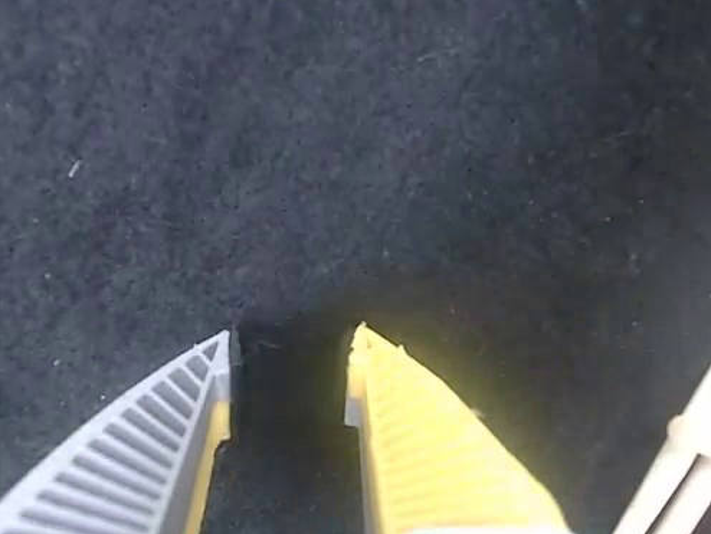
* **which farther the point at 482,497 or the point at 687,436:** point at 687,436
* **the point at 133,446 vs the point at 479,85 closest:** point at 133,446
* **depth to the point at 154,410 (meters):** 0.098
